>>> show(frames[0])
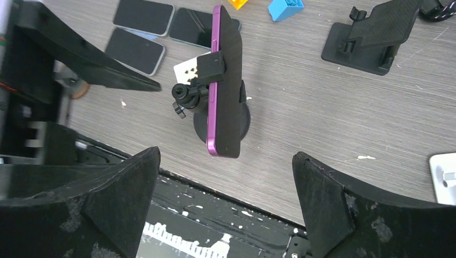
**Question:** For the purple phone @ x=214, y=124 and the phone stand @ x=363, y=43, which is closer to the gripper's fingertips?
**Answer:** the purple phone

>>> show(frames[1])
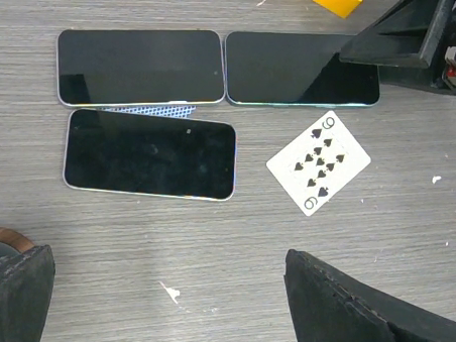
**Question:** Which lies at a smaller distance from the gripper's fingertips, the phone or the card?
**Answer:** the phone

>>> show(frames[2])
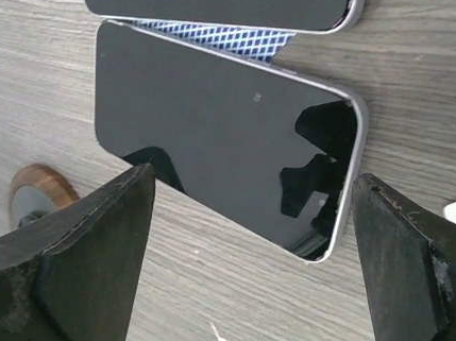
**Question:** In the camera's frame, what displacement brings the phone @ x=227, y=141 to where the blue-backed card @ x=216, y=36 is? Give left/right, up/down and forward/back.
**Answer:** left: 0.2 inches, up: 1.7 inches and back: 0.1 inches

